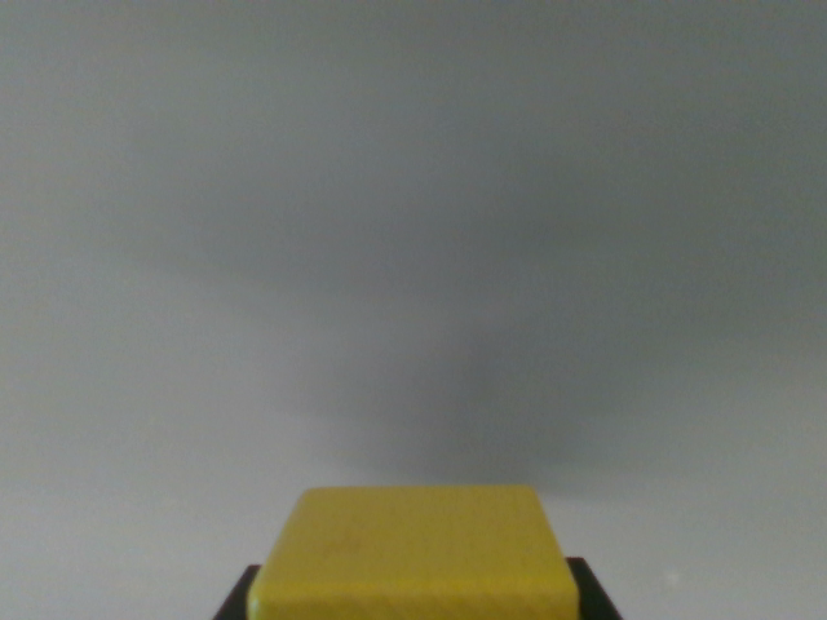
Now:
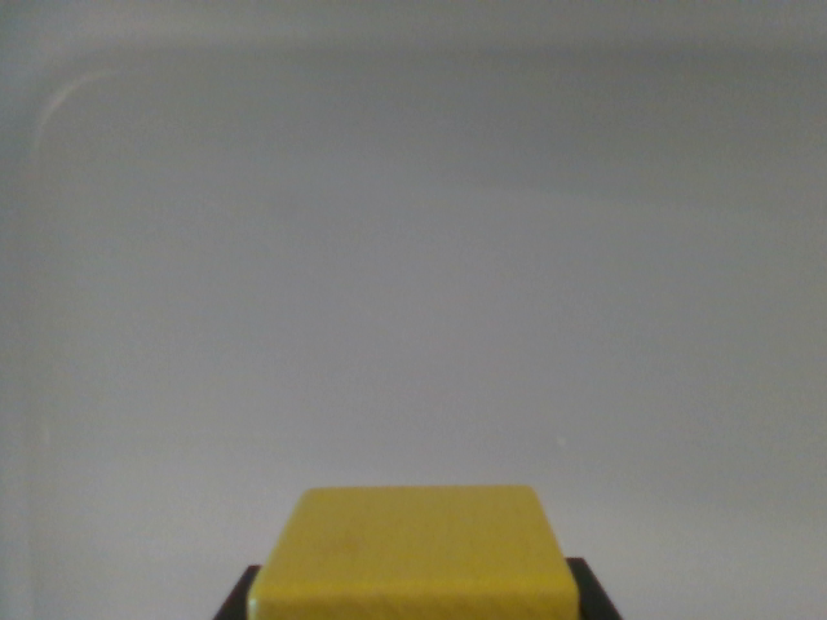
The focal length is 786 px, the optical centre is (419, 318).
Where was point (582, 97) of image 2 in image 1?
out of view
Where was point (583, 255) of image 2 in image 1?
[722, 220]
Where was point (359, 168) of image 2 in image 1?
[297, 53]
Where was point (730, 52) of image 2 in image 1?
out of view
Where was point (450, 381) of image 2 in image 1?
[467, 456]
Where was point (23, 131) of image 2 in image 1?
out of view
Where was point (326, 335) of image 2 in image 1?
[237, 369]
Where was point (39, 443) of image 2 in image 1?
out of view
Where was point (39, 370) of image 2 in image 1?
out of view
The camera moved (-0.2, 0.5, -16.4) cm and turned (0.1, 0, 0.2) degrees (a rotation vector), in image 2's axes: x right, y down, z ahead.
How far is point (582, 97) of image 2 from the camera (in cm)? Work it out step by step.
Match in image 1: out of view, so can't triangulate
Depth by eye ≈ 34.1 cm
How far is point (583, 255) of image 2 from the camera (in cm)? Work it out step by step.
Match in image 1: (722, 220)
Lens distortion: small
Corrected for the turn = (722, 220) rotated by (-0.1, 0, -0.2) degrees = (722, 220)
Shift in x = 722 - 583 = 139 px
Pixels from centre = 722 - 419 = 303 px
Depth = (focal length · move right - pixels from centre · move ahead) / shift = (786 · (-0.2) - 303 · (-16.4)) / 139 = (-157.2 - (-4969.2)) / 139 = 4812 / 139 = 34.6 cm
